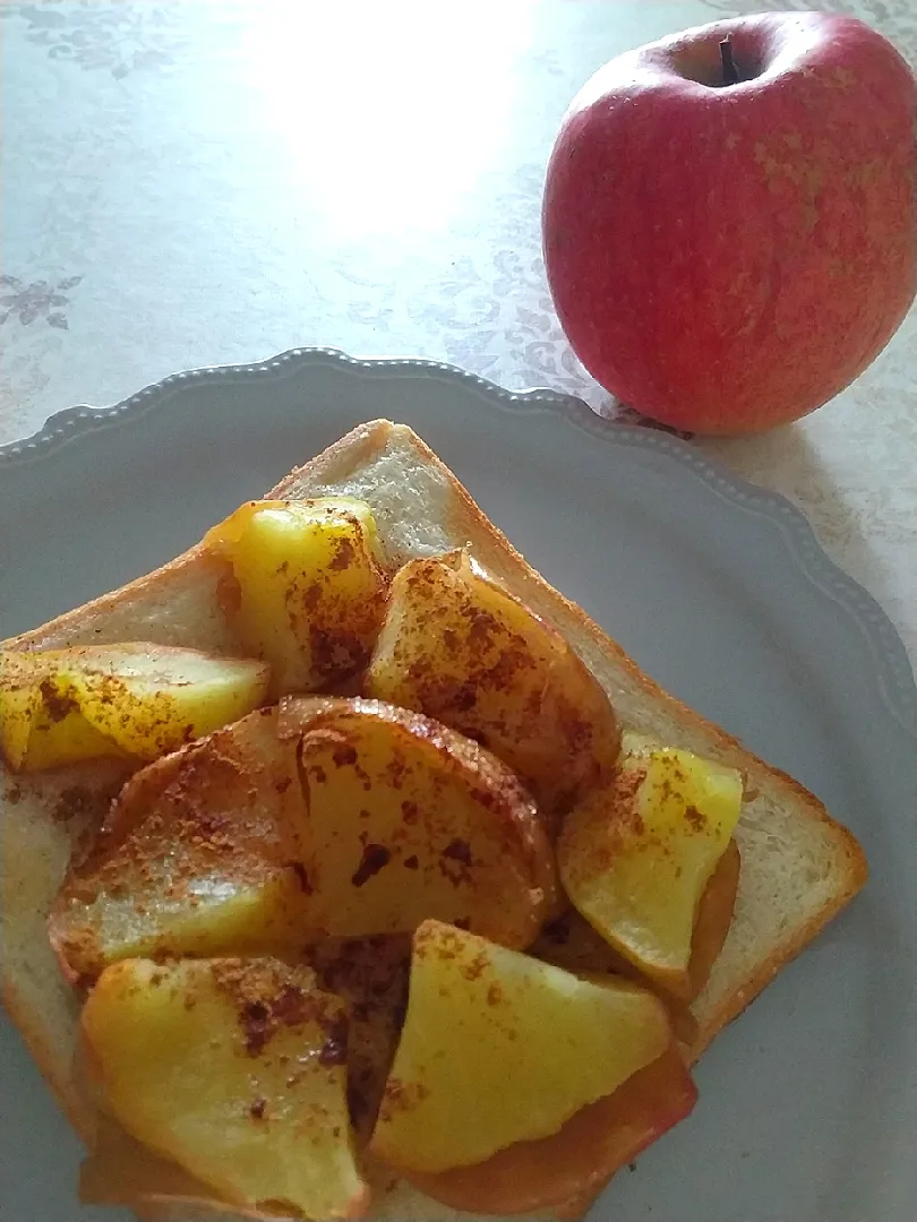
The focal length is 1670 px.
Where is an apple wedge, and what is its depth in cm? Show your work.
Position in the image: (503, 1051)
Edges: (383, 1100), (650, 992)
Size in the image = sqrt((650 - 383)^2 + (1100 - 992)^2) = 288 px
True size ≈ 4.8 cm
Distance = focal length * true size / size in the image = 1670 * 4.8 / 288 = 27.8 cm
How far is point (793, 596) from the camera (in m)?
0.357
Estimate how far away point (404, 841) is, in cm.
29.7
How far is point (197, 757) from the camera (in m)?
0.306
